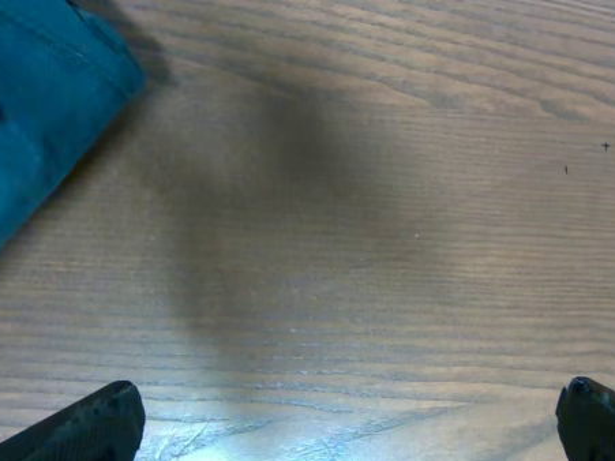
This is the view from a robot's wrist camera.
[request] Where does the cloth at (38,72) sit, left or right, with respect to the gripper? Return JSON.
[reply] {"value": "left"}
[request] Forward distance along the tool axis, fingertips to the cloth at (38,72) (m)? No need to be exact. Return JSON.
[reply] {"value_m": 0.11}
